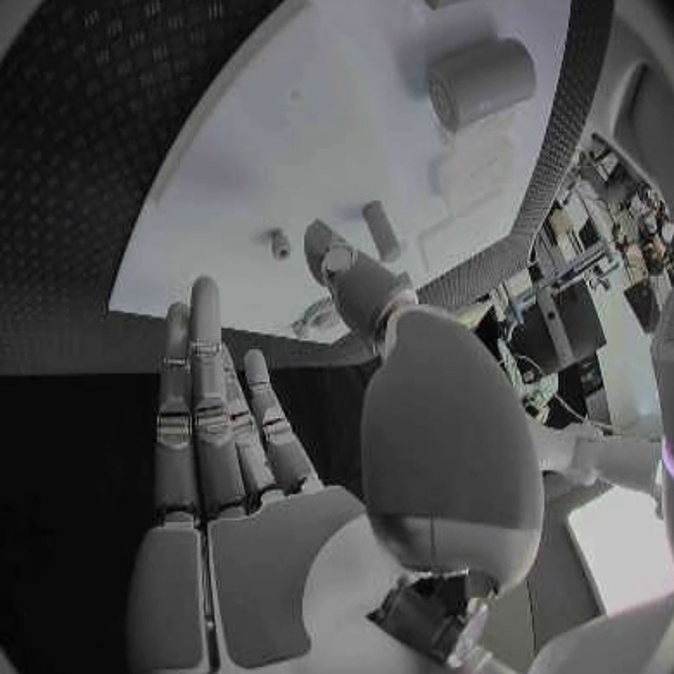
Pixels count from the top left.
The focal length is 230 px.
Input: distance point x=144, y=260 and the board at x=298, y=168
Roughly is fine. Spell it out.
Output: twelve centimetres
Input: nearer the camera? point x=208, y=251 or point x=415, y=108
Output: point x=415, y=108
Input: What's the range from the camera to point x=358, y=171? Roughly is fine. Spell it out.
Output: fourteen centimetres
